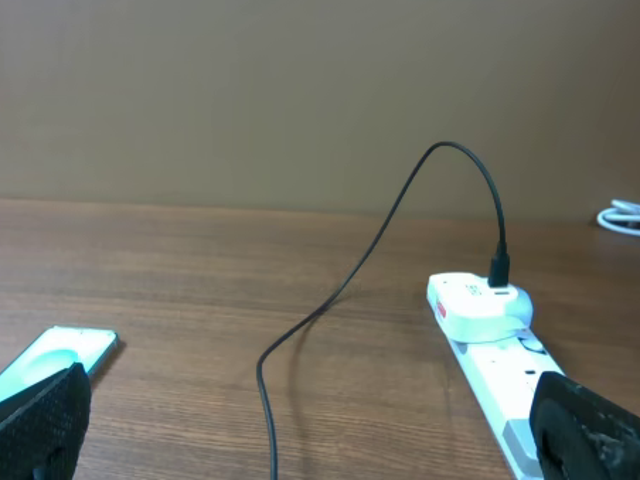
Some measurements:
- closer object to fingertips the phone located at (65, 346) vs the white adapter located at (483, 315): white adapter
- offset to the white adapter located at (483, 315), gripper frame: 12.9 cm right, 13.5 cm down and 21.5 cm forward
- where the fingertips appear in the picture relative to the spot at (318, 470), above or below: above
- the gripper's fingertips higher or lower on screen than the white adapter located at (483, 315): lower
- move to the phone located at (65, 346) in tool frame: 20.3 cm left, 17.5 cm down and 22.5 cm forward
